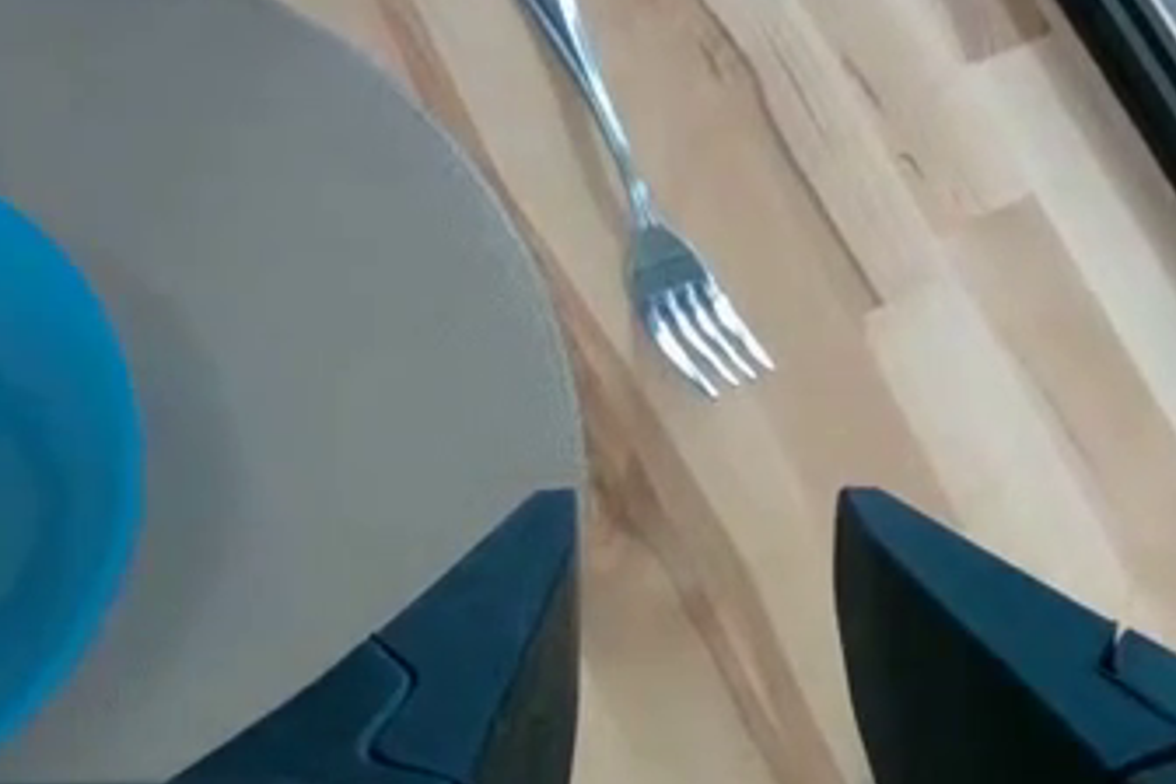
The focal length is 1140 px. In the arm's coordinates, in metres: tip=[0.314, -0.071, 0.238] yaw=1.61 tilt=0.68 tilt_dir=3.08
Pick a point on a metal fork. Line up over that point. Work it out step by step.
Metal fork: at (670, 274)
Spot straight below the gripper: (585, 666)
Error right in the picture ≈ 0.026 m
Error up in the picture ≈ 0.127 m
Picture right, in the arm's axes = (cos(yaw), sin(yaw)) = (cos(1.61), sin(1.61)) = (-0.039, 0.999)
Picture up, in the arm's axes = (-sin(yaw), cos(yaw)) = (-0.999, -0.039)
Move = error right × picture right + error up × picture up = 0.026 × (-0.039, 0.999) + 0.127 × (-0.999, -0.039) = (-0.128, 0.021) m
Goal = tip + move = (0.314, -0.071) + (-0.128, 0.021) = (0.186, -0.050) m
Distance to move = √((-0.128)² + 0.021²) = 0.130 m
Lined up already (within 0.02 m)? 0.130 ≥ 0.02, so no
